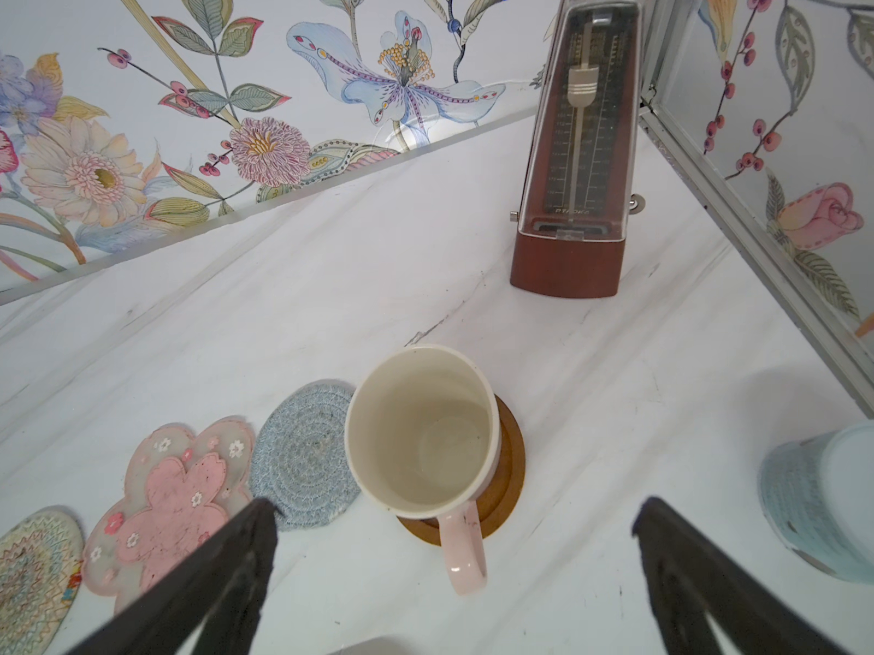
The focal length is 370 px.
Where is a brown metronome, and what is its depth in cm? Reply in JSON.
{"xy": [577, 203], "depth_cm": 26.1}
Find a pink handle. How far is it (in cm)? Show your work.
Pixel: (460, 524)
Edge pixels: (443, 551), (482, 545)
Size in pixels = √((482 - 443)² + (551 - 545)²) = 39 px
Actual size ≈ 2.0 cm
Distance from the camera = focal length × actual size / size in pixels = 370 × 2.0 / 39 = 19.0 cm
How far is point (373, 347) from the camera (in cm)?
33.7
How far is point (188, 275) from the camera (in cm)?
41.8
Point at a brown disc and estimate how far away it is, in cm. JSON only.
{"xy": [496, 501], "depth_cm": 25.6}
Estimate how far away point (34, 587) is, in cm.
28.8
